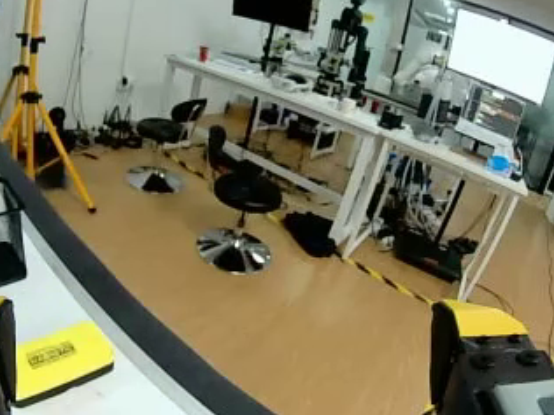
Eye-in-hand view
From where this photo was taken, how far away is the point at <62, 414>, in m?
0.239 m
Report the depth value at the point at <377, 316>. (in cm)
168.7 cm
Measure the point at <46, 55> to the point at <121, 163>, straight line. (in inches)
38.3 in
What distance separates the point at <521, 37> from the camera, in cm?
150.6 cm
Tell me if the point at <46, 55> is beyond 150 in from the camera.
No
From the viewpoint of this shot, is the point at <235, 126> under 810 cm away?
Yes
